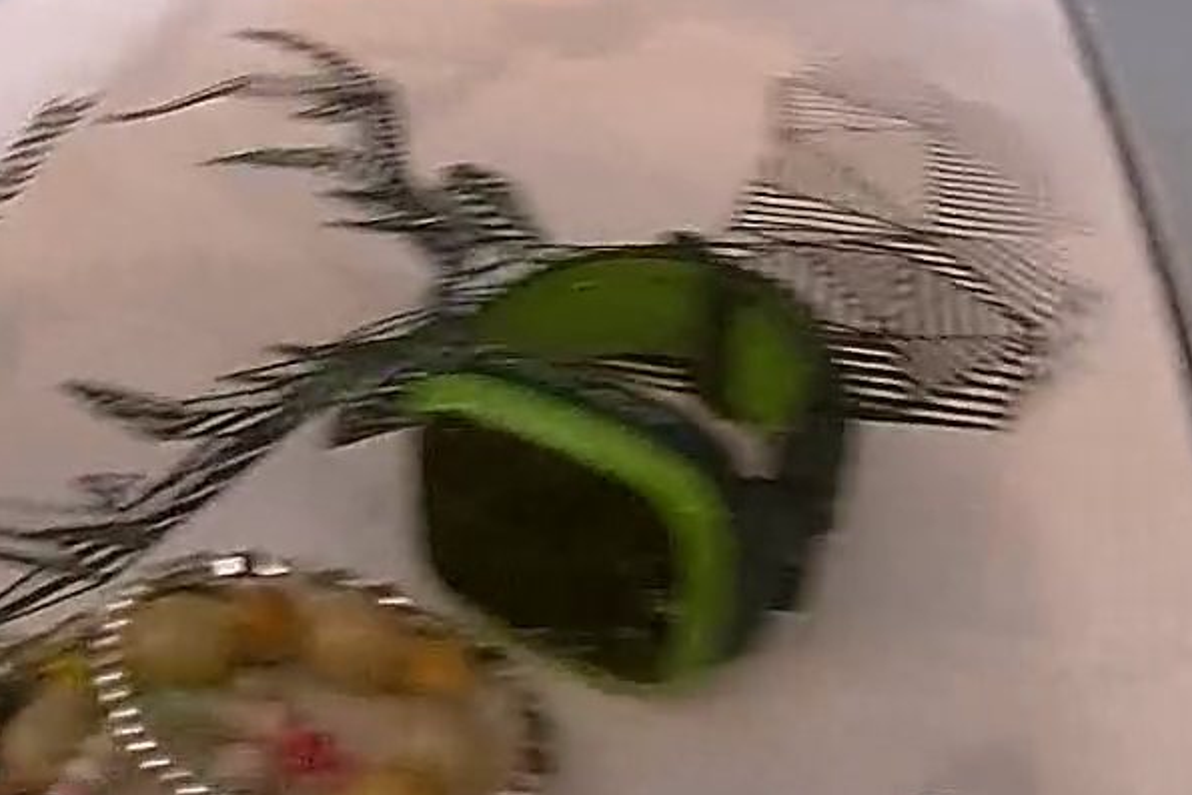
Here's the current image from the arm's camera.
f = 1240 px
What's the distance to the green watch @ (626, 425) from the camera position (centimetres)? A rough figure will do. It's about 14 cm away.
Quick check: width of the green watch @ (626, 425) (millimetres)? Somewhere near 56 mm.
